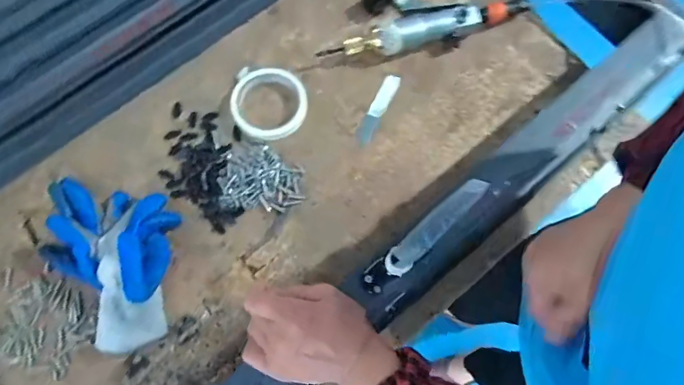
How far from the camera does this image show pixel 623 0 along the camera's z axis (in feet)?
1.801

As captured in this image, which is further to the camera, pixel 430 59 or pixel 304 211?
pixel 430 59

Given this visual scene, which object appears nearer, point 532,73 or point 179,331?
point 179,331

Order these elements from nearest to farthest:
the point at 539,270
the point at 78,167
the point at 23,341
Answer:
the point at 539,270, the point at 23,341, the point at 78,167

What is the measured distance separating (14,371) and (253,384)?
27.2 cm

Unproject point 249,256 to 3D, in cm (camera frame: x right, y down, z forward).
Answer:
(-11.1, 7.7, 51.5)

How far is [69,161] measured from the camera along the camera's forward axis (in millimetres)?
548

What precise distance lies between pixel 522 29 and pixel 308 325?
502mm

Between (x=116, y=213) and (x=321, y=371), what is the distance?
0.308 m

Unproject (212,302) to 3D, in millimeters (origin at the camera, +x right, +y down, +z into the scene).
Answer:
(-152, 129, 502)

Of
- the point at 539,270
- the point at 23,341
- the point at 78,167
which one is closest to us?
the point at 539,270

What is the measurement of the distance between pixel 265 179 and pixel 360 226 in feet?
0.435

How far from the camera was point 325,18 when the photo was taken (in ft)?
2.029

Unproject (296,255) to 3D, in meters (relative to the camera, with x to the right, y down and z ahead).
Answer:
(-0.055, 0.076, 0.518)

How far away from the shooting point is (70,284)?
1.670ft

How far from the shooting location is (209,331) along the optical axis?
49.0 centimetres

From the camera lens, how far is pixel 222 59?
0.573 m

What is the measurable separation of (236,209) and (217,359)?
0.569 feet

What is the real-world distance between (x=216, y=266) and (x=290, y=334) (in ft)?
0.568

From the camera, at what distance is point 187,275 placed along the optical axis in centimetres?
51.1

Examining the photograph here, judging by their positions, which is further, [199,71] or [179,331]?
[199,71]

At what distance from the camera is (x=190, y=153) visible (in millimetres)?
548

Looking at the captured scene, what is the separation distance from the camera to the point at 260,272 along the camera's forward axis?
51.0 cm
